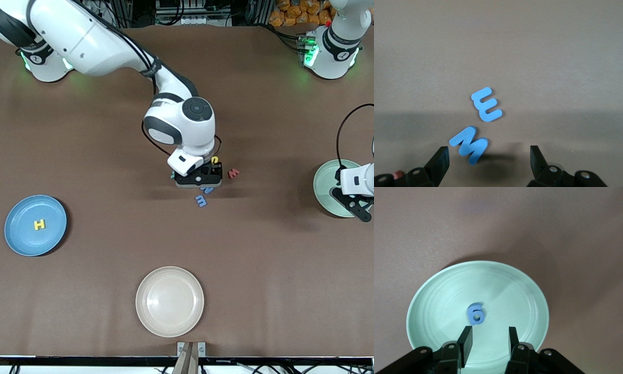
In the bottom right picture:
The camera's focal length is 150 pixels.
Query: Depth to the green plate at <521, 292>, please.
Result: approx. 0.22 m
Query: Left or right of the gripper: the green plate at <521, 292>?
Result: right
